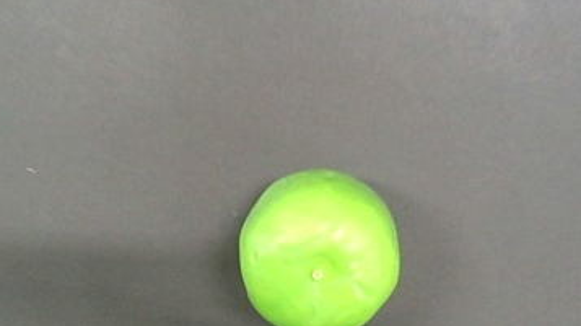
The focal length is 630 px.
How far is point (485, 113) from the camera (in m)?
0.328
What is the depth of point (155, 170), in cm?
33.3
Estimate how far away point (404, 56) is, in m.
0.325
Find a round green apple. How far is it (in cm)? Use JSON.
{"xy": [318, 235], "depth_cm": 26.3}
